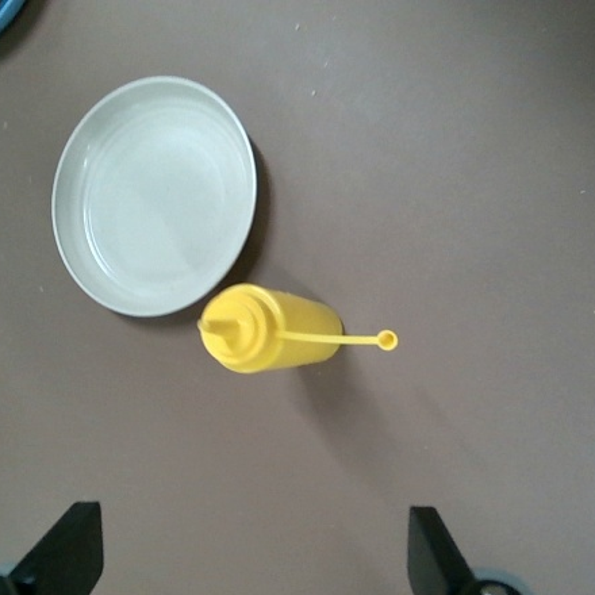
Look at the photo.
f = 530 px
Work out how the tool tip must move in its own frame to touch the yellow squeeze bottle at pixel column 256, row 330.
A) left: 0.7 centimeters / up: 4.5 centimeters / forward: 11.0 centimeters B) left: 0.7 centimeters / down: 4.5 centimeters / forward: 11.0 centimeters
A
